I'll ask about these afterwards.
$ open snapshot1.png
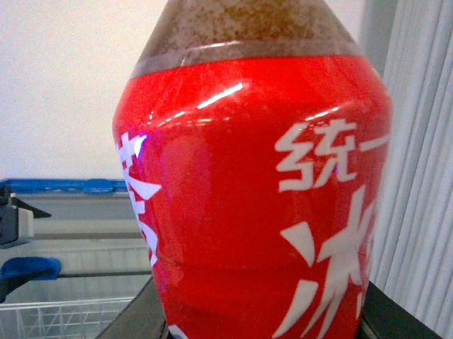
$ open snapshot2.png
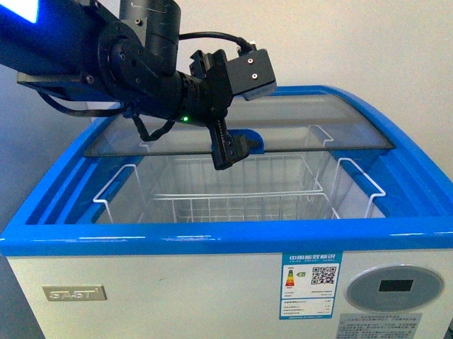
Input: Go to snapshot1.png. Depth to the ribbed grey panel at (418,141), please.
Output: Somewhere near 54.2 cm.
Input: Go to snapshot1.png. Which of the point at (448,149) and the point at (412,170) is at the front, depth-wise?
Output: That would be the point at (448,149).
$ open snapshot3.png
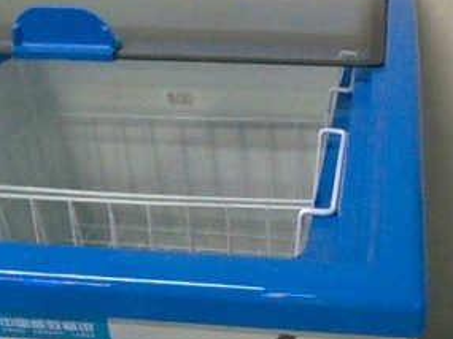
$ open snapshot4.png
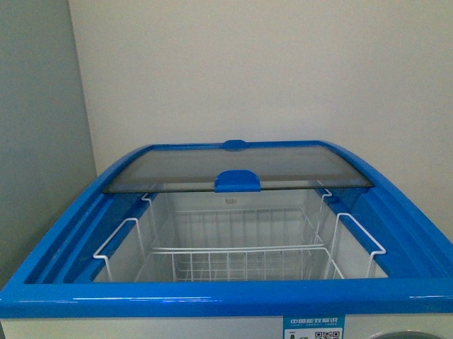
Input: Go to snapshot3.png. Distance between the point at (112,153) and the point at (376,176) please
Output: The distance is about 57.6 cm.
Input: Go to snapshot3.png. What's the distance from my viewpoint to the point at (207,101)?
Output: 82.4 cm, roughly.
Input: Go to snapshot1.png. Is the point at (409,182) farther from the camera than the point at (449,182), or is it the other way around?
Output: The more distant is the point at (409,182).
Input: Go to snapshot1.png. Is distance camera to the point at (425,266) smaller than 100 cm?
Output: Yes.
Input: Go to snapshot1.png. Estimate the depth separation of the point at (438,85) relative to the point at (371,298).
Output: My estimate is 42.8 cm.
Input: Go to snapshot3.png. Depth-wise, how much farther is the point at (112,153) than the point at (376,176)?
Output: Looks like 52.4 cm.
